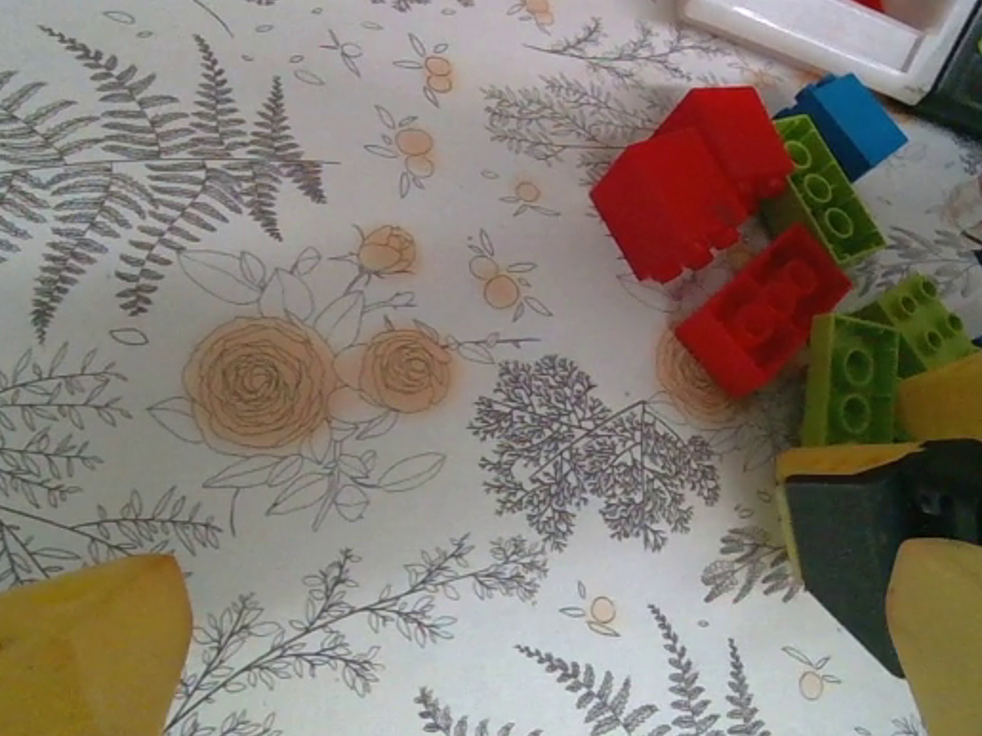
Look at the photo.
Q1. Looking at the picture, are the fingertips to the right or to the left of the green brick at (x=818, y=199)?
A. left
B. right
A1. A. left

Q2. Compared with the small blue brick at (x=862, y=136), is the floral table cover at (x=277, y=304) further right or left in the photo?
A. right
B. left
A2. B. left

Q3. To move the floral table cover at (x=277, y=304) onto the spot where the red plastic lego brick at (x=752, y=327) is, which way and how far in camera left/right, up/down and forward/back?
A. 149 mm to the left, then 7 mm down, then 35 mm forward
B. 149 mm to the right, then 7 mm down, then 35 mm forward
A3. B. 149 mm to the right, then 7 mm down, then 35 mm forward

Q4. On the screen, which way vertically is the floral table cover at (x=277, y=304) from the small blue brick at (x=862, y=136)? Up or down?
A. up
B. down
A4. B. down

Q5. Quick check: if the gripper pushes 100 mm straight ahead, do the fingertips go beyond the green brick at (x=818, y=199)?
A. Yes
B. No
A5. B. No

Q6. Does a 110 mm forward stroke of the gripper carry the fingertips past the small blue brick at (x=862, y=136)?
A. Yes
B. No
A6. B. No

